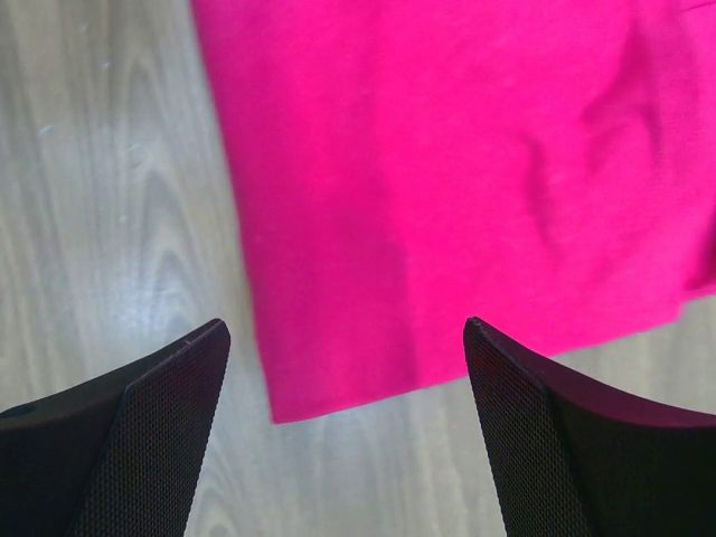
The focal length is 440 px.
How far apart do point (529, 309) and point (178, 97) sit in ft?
0.637

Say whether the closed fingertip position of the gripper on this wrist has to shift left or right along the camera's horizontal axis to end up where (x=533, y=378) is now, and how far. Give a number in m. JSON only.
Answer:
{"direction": "right", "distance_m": 0.042}

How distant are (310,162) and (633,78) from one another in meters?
0.155

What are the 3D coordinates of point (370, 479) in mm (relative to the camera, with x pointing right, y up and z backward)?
(5, -109, -229)

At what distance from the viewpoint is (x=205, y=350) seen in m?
0.129

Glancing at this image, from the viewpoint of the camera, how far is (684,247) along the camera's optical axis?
226mm

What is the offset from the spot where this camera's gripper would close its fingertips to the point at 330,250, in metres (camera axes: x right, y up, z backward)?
(-0.008, 0.029, -0.051)

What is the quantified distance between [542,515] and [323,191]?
14.7cm

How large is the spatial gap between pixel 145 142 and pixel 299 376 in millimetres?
124

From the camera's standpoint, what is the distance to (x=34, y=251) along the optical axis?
0.186m

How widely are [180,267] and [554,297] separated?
0.184m

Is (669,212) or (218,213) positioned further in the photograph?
(669,212)

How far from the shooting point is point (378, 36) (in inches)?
7.51

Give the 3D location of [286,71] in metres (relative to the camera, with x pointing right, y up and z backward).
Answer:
(-0.031, 0.084, -0.184)

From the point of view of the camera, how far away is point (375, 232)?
0.669 feet

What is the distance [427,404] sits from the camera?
22.9cm

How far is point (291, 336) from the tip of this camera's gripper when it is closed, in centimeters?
6.0

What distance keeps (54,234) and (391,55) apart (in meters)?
0.166

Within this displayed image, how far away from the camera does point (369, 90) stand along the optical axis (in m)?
0.194

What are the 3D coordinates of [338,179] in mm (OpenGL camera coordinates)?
(-10, 41, -196)

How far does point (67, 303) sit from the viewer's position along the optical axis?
0.191 metres

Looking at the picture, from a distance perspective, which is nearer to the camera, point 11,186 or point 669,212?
point 11,186

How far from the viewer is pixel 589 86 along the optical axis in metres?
0.206

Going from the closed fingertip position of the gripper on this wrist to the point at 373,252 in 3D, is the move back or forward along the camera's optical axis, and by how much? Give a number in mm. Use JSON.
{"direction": "forward", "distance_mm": 57}
